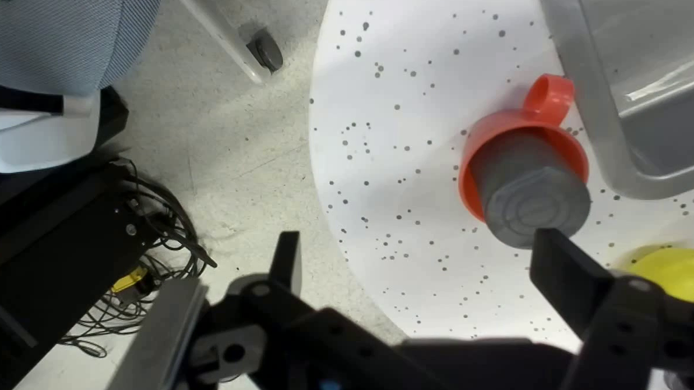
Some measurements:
the orange cup located at (501, 121) z distance from camera: 0.20 metres
distance the speckled worktop located at (390, 174) to the sink located at (596, 100): 0.11 metres
camera depth of the speckled worktop located at (390, 174): 0.26 metres
point (406, 41) camera distance: 0.22 metres
camera depth of point (47, 160): 0.32 metres
camera-to-point (32, 228) distance: 0.74 metres
the sink located at (596, 100) depth estimate: 0.21 metres
point (176, 339) depth (from camera): 0.09 metres
